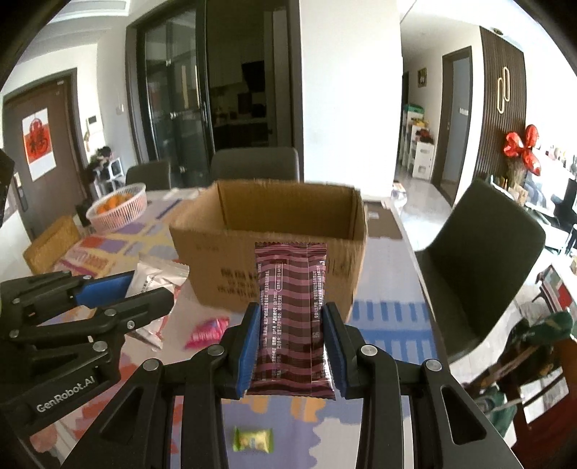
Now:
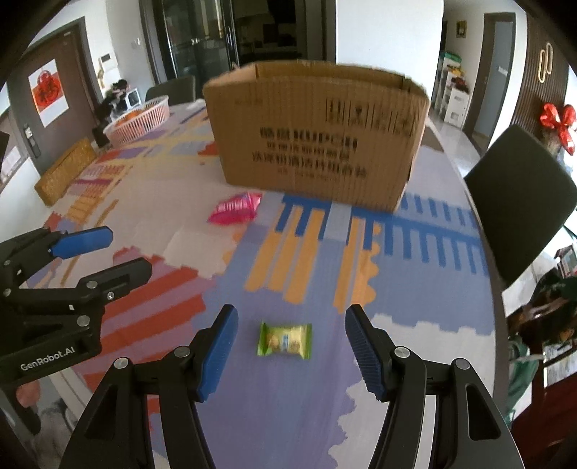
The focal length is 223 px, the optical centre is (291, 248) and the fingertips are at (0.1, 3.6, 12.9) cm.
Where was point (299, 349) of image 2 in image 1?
[264, 446]
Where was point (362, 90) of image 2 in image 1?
[301, 245]
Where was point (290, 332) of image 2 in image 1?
[256, 435]
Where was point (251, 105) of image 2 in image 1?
[210, 251]
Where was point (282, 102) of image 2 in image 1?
[236, 252]
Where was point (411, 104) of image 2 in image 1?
[346, 251]
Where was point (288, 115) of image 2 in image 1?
[242, 261]
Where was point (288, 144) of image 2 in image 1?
[245, 283]
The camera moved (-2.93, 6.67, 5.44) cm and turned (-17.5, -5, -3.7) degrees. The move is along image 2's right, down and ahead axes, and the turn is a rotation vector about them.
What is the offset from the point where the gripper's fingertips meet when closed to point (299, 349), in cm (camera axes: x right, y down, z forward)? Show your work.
In image 1: (264, 446)
Lens distortion: too large to triangulate
Estimated depth ≈ 16.3 cm
Right of the camera ≈ 0.6 cm
Down from the camera ≈ 7.9 cm
From the fingertips = (right, down, depth) − fingertips = (0.6, 7.9, 16.3) − (0.1, 3.6, 12.9) = (0.5, 4.3, 3.4) cm
Between the fingers? no
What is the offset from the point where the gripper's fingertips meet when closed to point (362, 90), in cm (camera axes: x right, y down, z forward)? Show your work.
In image 1: (301, 245)
Lens distortion: too large to triangulate
Estimated depth ≈ 14.7 cm
Right of the camera ≈ 6.0 cm
Down from the camera ≈ -13.4 cm
From the fingertips = (right, down, depth) − fingertips = (6.0, -13.4, 14.7) − (0.1, 3.6, 12.9) = (5.9, -17.0, 1.8) cm
Between the fingers? no
